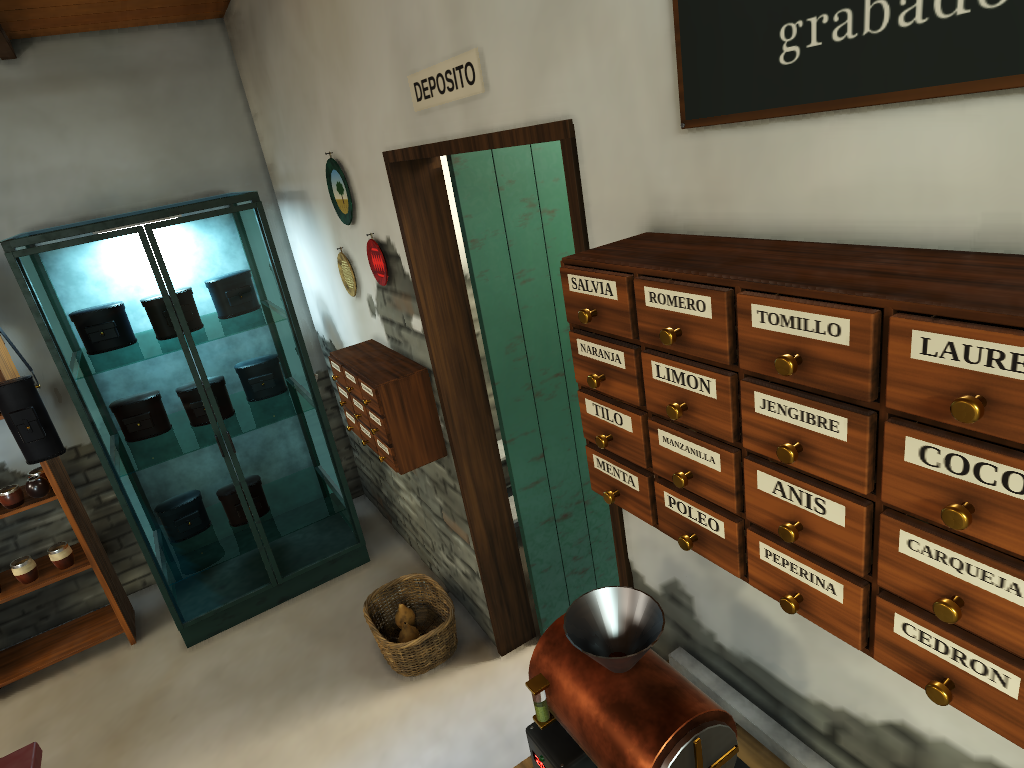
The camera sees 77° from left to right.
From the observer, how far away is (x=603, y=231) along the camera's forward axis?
1.247 m

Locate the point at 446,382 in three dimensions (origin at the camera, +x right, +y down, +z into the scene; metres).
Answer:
(-0.234, -0.005, 2.310)

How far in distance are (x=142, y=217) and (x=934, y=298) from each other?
9.389ft

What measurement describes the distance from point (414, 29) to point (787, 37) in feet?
3.631

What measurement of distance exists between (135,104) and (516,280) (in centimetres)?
226.9

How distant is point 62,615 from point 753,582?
394.5 centimetres

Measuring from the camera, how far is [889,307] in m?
0.616

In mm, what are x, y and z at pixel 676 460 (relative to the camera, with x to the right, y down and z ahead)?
(244, 113, 957)

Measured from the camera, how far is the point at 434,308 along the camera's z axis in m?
2.217

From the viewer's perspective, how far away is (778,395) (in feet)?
2.466

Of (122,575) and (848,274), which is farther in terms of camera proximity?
(122,575)

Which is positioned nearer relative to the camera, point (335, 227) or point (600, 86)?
point (600, 86)

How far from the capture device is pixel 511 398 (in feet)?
7.891

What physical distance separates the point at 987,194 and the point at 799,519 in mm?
410

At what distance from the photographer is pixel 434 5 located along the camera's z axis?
4.917ft

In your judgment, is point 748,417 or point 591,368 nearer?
point 748,417

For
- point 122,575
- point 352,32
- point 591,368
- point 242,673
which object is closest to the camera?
point 591,368

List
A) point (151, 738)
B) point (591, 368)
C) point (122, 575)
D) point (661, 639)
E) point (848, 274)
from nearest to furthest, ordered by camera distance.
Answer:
point (848, 274) → point (591, 368) → point (661, 639) → point (151, 738) → point (122, 575)

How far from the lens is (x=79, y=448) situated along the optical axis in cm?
337.1

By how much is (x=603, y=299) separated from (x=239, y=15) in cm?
289.3

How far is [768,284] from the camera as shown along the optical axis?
28.63 inches

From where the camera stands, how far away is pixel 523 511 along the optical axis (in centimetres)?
256.4

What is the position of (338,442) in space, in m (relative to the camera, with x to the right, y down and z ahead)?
(-1.104, 0.372, 4.105)
